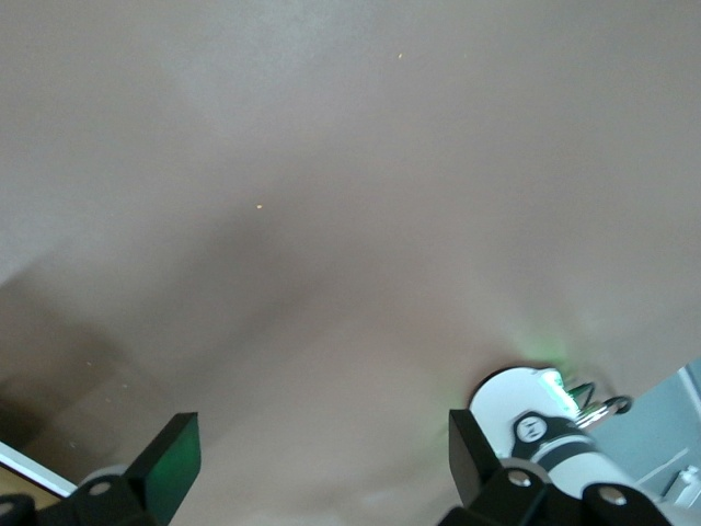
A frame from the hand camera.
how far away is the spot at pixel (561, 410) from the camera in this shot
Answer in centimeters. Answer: 64.2 cm.
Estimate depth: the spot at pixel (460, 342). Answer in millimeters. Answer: 667 mm.
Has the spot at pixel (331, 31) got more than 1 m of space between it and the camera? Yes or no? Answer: No.
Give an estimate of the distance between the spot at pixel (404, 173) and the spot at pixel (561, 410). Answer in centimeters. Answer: 43.3 cm.
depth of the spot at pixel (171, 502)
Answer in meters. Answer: 0.124 m.
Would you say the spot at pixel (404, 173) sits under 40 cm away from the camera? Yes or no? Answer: No.
